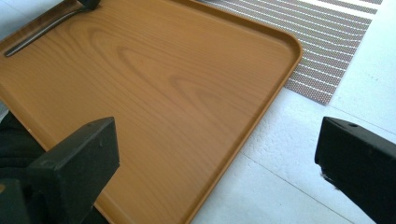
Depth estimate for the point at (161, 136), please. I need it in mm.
Maybe 203 mm.
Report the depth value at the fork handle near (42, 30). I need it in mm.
320 mm, roughly.
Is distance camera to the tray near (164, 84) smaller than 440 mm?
yes
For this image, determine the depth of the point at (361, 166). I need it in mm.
It's 71 mm away.
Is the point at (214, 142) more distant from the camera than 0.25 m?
no
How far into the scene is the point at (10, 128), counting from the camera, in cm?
It's about 23.4 cm away.
